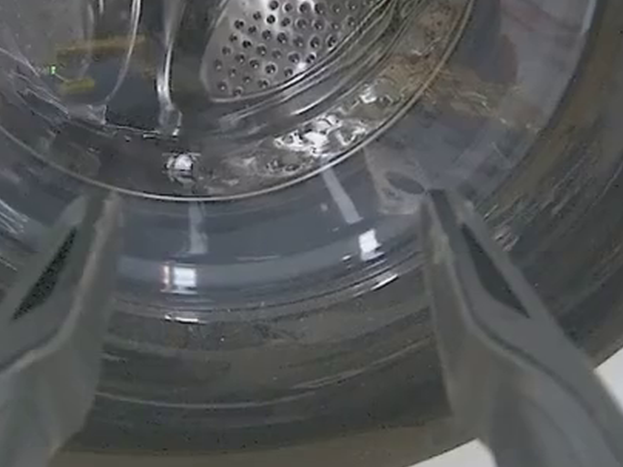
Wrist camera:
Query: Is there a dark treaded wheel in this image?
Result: no
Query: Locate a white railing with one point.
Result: not in this picture
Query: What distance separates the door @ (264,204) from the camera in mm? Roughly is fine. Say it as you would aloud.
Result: three hundred seventy-four millimetres
